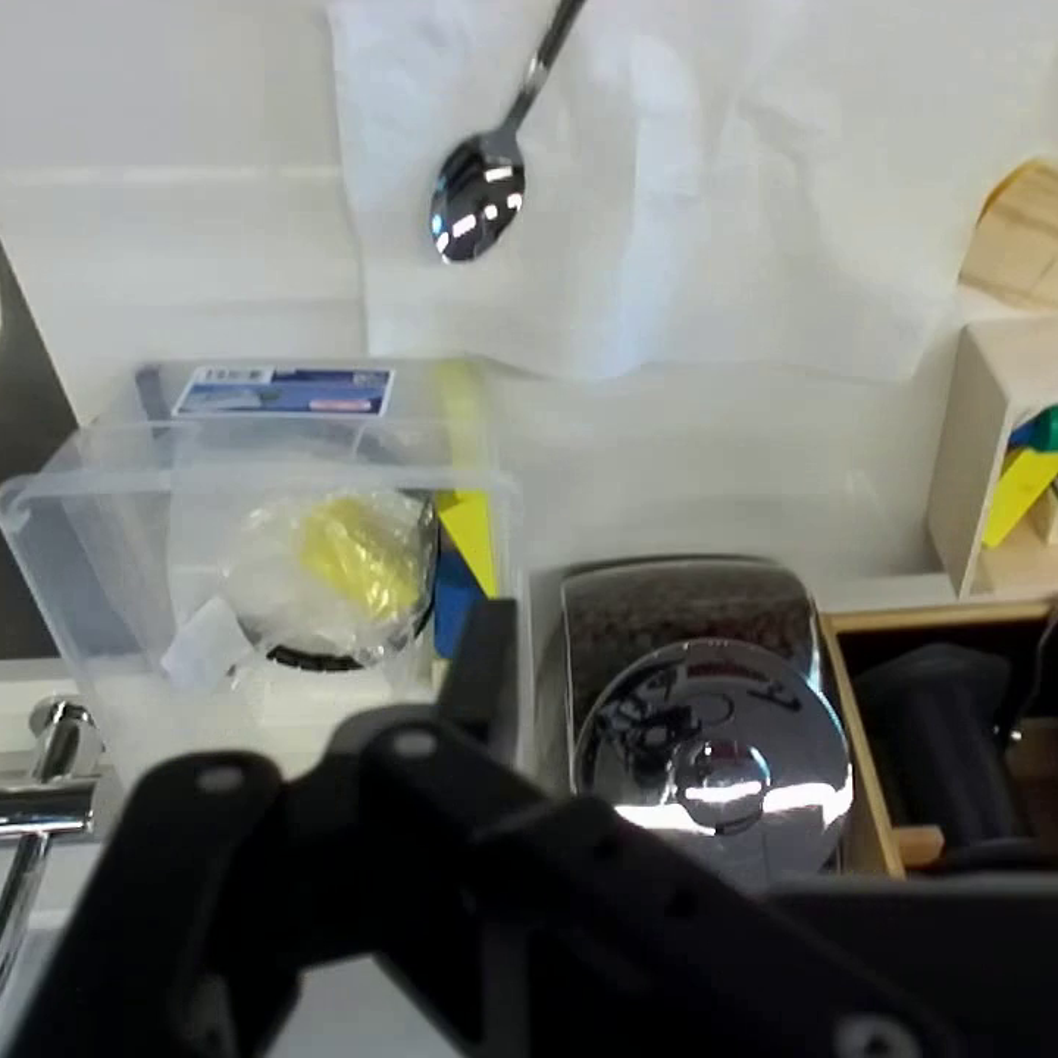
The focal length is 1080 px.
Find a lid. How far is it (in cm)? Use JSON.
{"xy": [714, 747], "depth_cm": 48.7}
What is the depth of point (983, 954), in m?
0.087
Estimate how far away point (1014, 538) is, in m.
0.581
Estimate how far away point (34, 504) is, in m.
0.424
